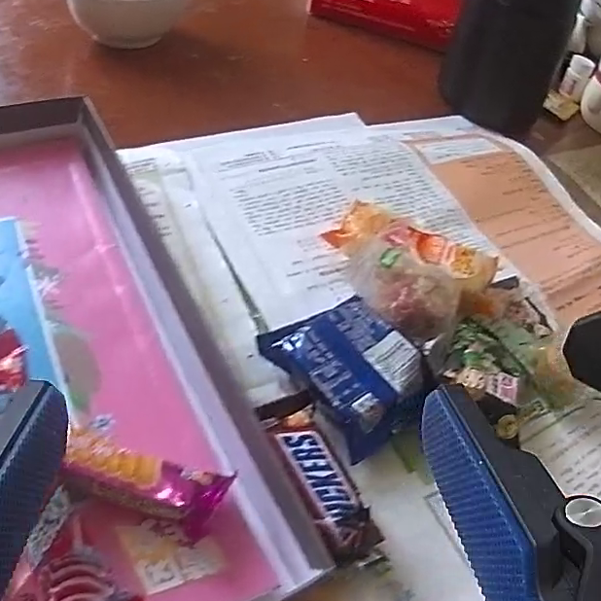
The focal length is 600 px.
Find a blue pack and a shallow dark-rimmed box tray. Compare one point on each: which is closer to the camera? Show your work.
Blue pack: pixel (346, 361), depth ≈ 26.0 cm
Shallow dark-rimmed box tray: pixel (108, 152), depth ≈ 32.7 cm
Depths: 26.0 < 32.7
Answer: blue pack
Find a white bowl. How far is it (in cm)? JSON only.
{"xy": [132, 1], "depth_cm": 44.5}
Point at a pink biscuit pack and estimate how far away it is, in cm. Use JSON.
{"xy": [147, 477], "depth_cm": 19.7}
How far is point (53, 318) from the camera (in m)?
0.267
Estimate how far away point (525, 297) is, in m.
0.335
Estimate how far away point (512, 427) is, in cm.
24.7
